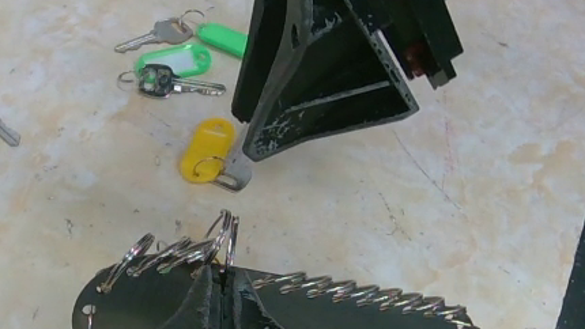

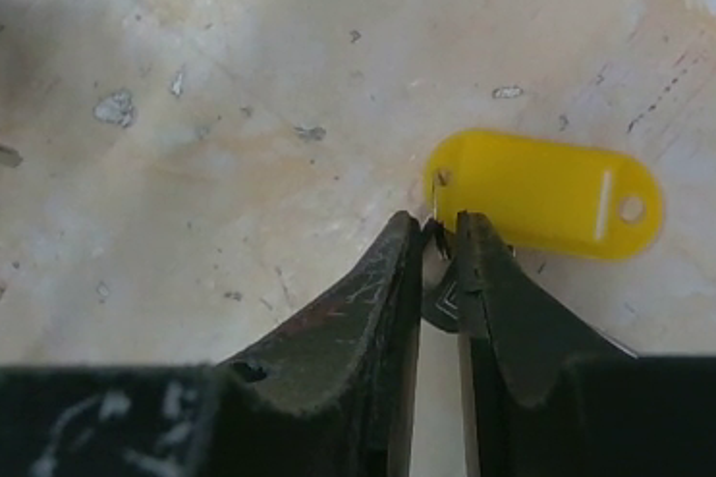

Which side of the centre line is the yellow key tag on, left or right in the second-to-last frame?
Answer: left
